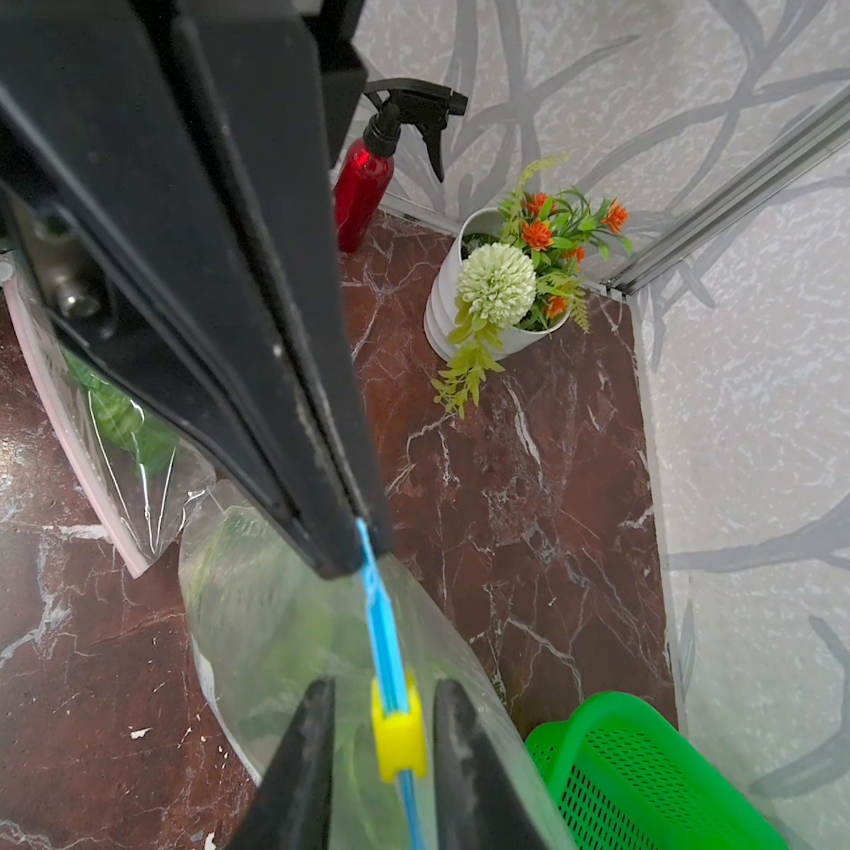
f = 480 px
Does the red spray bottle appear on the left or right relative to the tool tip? right
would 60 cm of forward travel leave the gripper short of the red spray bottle nope
